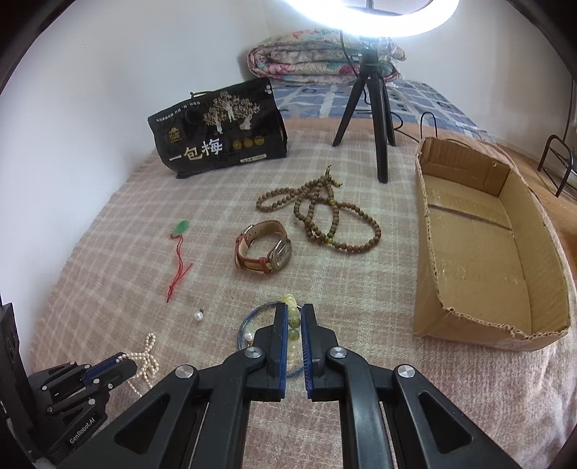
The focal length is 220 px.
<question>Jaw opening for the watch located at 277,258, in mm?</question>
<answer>Just about 58mm.</answer>
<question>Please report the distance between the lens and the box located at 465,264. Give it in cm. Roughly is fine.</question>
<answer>Close to 18cm.</answer>
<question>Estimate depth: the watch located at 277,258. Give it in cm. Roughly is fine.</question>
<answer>Approximately 21cm.</answer>
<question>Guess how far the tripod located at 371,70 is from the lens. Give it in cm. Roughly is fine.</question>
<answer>That's 22cm.</answer>
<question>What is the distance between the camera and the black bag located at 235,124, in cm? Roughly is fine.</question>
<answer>Depth: 32cm.</answer>
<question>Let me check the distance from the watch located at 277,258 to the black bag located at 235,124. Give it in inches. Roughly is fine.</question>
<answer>10in or so.</answer>
